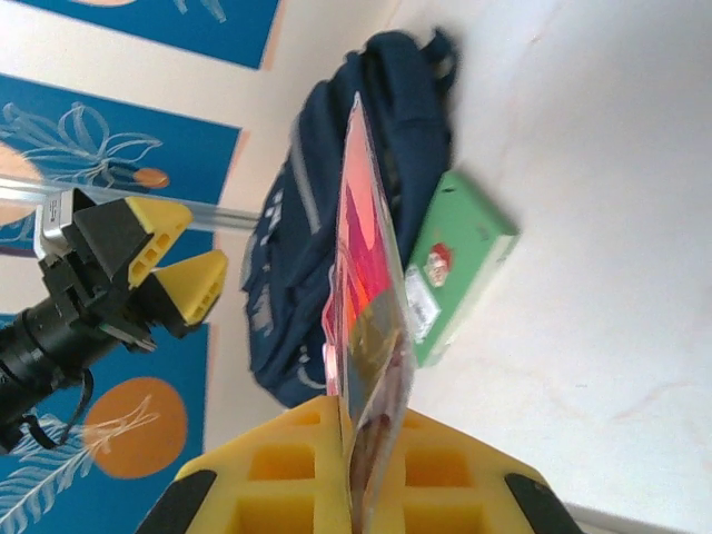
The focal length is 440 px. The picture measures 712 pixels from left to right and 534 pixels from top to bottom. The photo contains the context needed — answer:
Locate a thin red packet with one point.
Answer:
(358, 279)

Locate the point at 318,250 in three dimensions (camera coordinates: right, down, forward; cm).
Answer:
(-3.3, -1.5, 41.8)

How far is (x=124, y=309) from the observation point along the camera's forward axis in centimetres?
29.9

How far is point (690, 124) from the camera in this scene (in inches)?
8.22

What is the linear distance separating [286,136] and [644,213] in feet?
2.04

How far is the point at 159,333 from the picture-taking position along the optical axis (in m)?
0.81

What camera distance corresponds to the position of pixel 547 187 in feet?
0.93

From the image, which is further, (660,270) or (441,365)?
(441,365)

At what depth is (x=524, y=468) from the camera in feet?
0.21

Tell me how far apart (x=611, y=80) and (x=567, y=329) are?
5.80 inches

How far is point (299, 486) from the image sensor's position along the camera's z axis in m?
0.06

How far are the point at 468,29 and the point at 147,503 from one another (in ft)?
2.60

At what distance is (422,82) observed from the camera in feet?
1.22

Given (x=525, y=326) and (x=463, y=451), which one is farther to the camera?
(x=525, y=326)

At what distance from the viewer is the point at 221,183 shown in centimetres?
85.8

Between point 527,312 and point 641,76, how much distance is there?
0.15 m

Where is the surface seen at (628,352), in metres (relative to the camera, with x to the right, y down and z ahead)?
(0.142, 0.044, 0.225)

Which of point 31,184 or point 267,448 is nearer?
point 267,448
